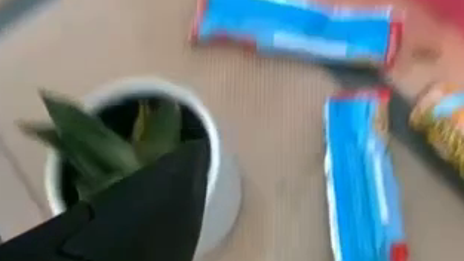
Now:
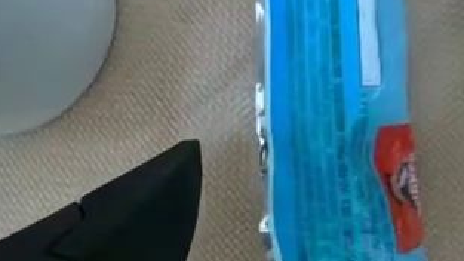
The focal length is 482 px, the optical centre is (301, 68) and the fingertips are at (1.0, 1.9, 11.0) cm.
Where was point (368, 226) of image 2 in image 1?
out of view
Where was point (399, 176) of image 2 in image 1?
out of view
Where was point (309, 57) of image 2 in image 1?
[356, 213]
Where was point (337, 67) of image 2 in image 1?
[369, 217]
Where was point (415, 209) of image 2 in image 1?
out of view
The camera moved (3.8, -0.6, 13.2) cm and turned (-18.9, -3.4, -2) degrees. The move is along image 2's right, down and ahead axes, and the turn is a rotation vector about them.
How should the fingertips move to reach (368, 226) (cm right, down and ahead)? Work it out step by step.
Same point in image 1: out of view, so can't triangulate
Estimated depth ≈ 10.8 cm
Right of the camera = (x − centre x) × depth ÷ focal length = (368 − 301) × 10.8 ÷ 482 = 1.5 cm
Down from the camera = (y − centre y) × depth ÷ focal length = (226 − 68) × 10.8 ÷ 482 = 3.5 cm
From the fingertips = (right, down, depth) − fingertips = (1.5, 3.5, 10.8) − (1.0, 1.9, 11.0) = (0.5, 1.6, -0.2) cm
Would closing now pinch that exact spot? maybe
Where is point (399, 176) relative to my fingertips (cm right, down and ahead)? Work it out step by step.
Same point in image 1: out of view, so can't triangulate
Estimated depth ≈ 11.2 cm
Right of the camera = (x − centre x) × depth ÷ focal length = (399 − 301) × 11.2 ÷ 482 = 2.3 cm
Down from the camera = (y − centre y) × depth ÷ focal length = (176 − 68) × 11.2 ÷ 482 = 2.5 cm
From the fingertips = (right, down, depth) − fingertips = (2.3, 2.5, 11.2) − (1.0, 1.9, 11.0) = (1.3, 0.6, 0.2) cm
Would closing now pinch that exact spot? yes
